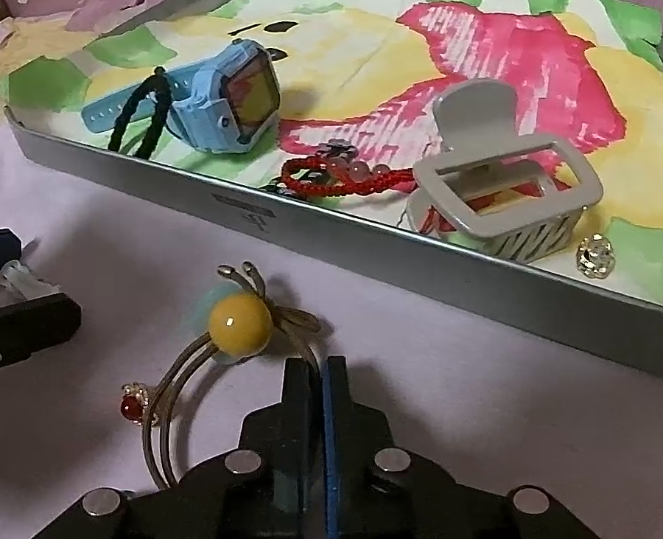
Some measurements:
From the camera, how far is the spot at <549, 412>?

Approximately 11.6 centimeters.

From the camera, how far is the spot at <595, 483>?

Approximately 10.1 centimeters.

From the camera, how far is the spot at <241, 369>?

Approximately 13.2 centimeters.

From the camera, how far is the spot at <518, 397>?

Approximately 12.0 centimeters.

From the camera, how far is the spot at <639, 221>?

Approximately 15.1 centimeters.

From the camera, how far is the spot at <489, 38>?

Approximately 24.4 centimeters.

